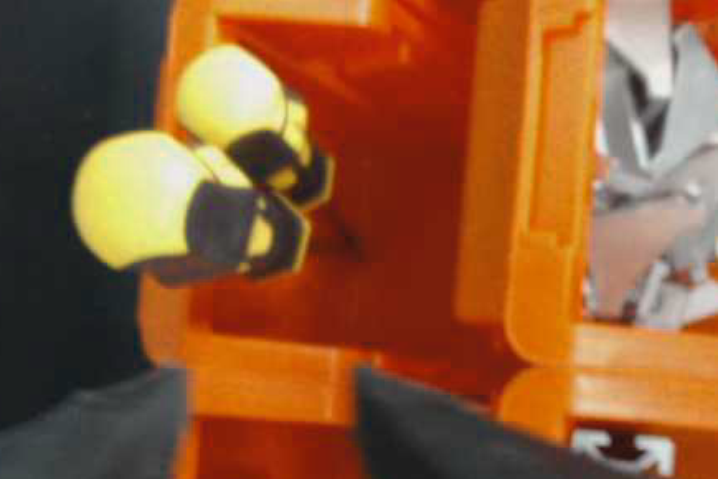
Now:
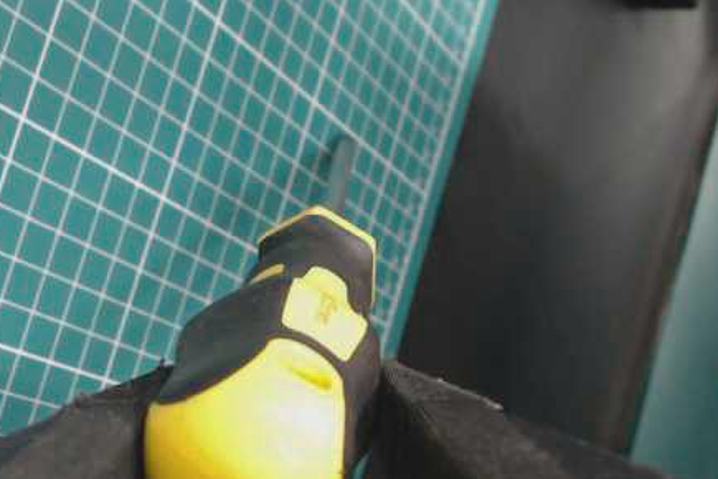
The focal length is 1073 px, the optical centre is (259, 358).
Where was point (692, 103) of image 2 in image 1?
out of view
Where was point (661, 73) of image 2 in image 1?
out of view
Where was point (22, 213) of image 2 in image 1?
out of view
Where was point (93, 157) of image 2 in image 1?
out of view
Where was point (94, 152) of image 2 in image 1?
out of view
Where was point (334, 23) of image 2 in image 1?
out of view
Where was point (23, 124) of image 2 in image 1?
out of view
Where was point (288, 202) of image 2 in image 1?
out of view
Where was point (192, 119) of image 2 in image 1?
out of view
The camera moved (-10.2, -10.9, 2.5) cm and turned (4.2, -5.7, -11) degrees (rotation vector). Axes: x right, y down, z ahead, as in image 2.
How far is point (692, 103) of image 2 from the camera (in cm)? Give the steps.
Match in image 1: out of view, so can't triangulate
Estimated depth ≈ 54.9 cm
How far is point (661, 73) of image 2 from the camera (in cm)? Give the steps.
Match in image 1: out of view, so can't triangulate
Estimated depth ≈ 51.4 cm
